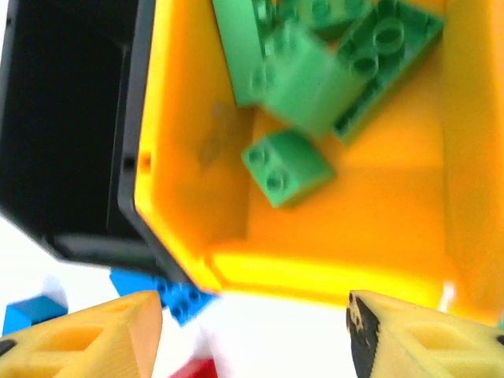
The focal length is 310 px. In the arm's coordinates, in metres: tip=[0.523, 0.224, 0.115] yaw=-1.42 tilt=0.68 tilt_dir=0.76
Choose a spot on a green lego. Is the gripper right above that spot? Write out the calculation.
Green lego: pixel (287, 168)
Spot straight below the gripper: (291, 282)
Offset right in the picture ≈ -0.005 m
Offset up in the picture ≈ 0.049 m
Picture right, in the arm's axes = (cos(yaw), sin(yaw)) = (cos(-1.42), sin(-1.42)) = (0.150, -0.989)
Picture up, in the arm's axes = (-sin(yaw), cos(yaw)) = (0.989, 0.150)
Move = offset right · picture right + offset up · picture up = -0.005 · (0.150, -0.989) + 0.049 · (0.989, 0.150) = (0.048, 0.012) m
Goal = tip + move = (0.523, 0.224) + (0.048, 0.012) = (0.571, 0.236) m
Length of the move = √(0.048² + 0.012²) = 0.049 m
Lined up (within 0.02 m)? 0.049 ≥ 0.02, so no
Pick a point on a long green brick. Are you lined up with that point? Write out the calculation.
Long green brick: pixel (327, 17)
Spot straight below the gripper: (291, 282)
Offset right in the picture ≈ 0.016 m
Offset up in the picture ≈ 0.122 m
Picture right, in the arm's axes = (cos(yaw), sin(yaw)) = (cos(-1.42), sin(-1.42)) = (0.150, -0.989)
Picture up, in the arm's axes = (-sin(yaw), cos(yaw)) = (0.989, 0.150)
Move = offset right · picture right + offset up · picture up = 0.016 · (0.150, -0.989) + 0.122 · (0.989, 0.150) = (0.123, 0.002) m
Goal = tip + move = (0.523, 0.224) + (0.123, 0.002) = (0.646, 0.226) m
Length of the move = √(0.123² + 0.002²) = 0.123 m
Lined up (within 0.02 m)? 0.123 ≥ 0.02, so no
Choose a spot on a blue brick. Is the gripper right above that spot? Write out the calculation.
Blue brick: pixel (24, 314)
Spot straight below the gripper: (291, 282)
Offset right in the picture ≈ -0.244 m
Offset up in the picture ≈ -0.052 m
Picture right, in the arm's axes = (cos(yaw), sin(yaw)) = (cos(-1.42), sin(-1.42)) = (0.150, -0.989)
Picture up, in the arm's axes = (-sin(yaw), cos(yaw)) = (0.989, 0.150)
Move = offset right · picture right + offset up · picture up = -0.244 · (0.150, -0.989) + (-0.052) · (0.989, 0.150) = (-0.088, 0.234) m
Goal = tip + move = (0.523, 0.224) + (-0.088, 0.234) = (0.435, 0.458) m
Length of the move = √((-0.088)² + 0.234²) = 0.250 m
Lined up (within 0.02 m)? 0.250 ≥ 0.02, so no
